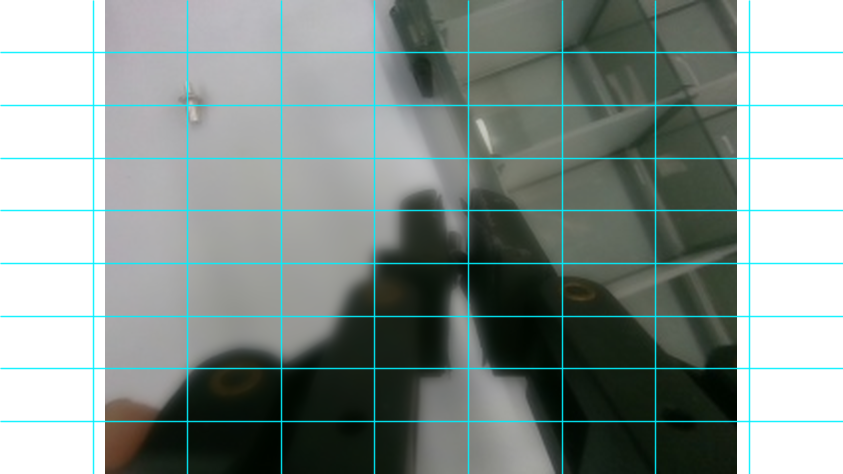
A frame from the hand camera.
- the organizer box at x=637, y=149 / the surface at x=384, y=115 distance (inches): 4.0
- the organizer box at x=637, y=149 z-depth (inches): 6.6
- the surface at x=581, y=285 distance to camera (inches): 3.0
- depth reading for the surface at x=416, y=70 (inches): 6.0
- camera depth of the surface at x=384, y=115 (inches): 7.0
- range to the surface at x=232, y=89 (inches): 7.3
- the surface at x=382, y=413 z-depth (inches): 2.0
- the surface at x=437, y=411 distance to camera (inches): 6.2
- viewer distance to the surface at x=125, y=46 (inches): 7.5
